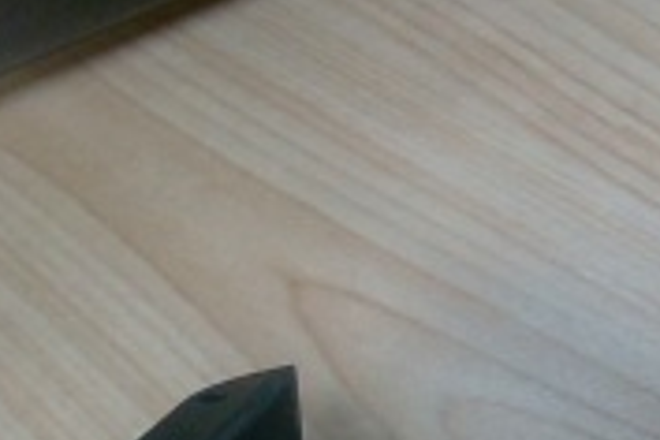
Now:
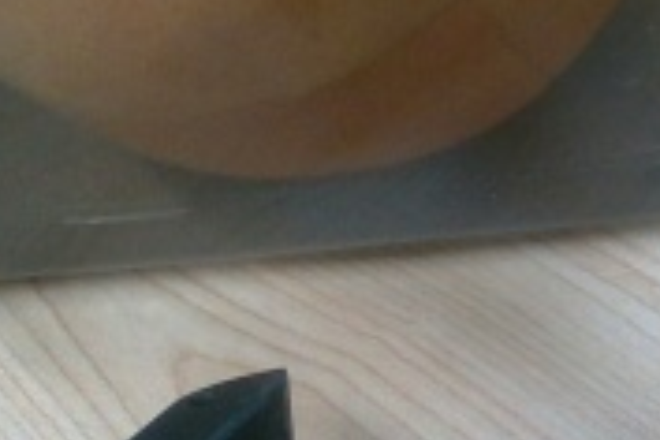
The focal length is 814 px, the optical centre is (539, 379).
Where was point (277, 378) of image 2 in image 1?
on the gripper
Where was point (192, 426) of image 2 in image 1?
on the gripper
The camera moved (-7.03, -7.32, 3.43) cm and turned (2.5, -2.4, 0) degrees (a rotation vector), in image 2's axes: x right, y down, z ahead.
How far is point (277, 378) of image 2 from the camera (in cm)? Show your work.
In image 1: it moves with the camera, so can't triangulate
Depth by eye ≈ 8.9 cm
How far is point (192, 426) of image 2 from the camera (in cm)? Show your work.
In image 1: it moves with the camera, so can't triangulate
Depth by eye ≈ 7.8 cm
